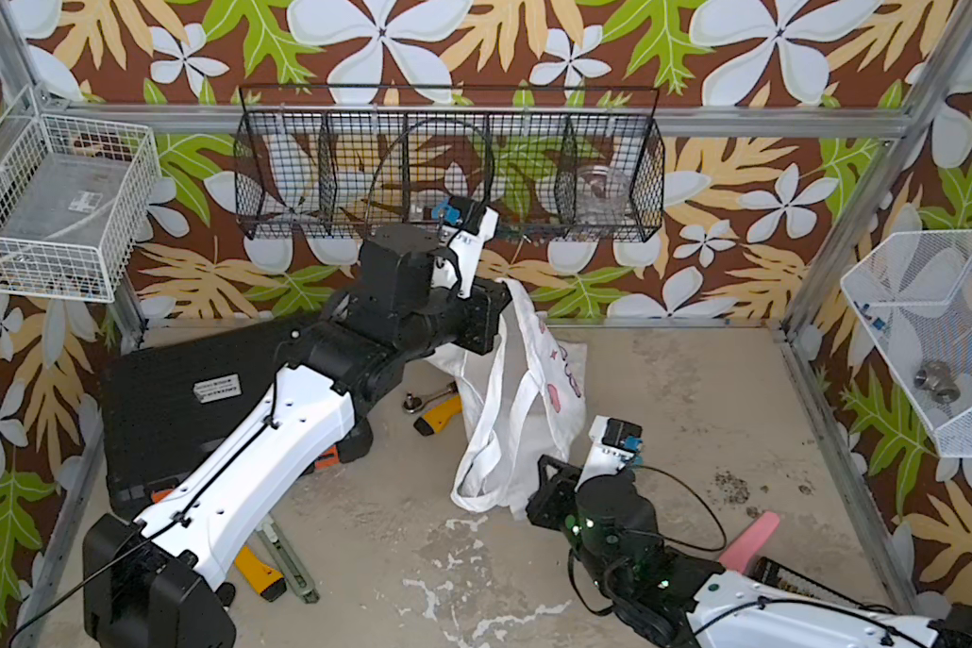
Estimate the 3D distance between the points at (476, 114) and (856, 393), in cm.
75.0
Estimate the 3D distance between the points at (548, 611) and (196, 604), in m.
0.572
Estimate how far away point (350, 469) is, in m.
1.040
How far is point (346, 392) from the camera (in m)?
0.551
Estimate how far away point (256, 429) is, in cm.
52.2
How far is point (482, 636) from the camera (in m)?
0.887
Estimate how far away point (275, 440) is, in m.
0.519
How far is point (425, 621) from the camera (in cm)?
90.2
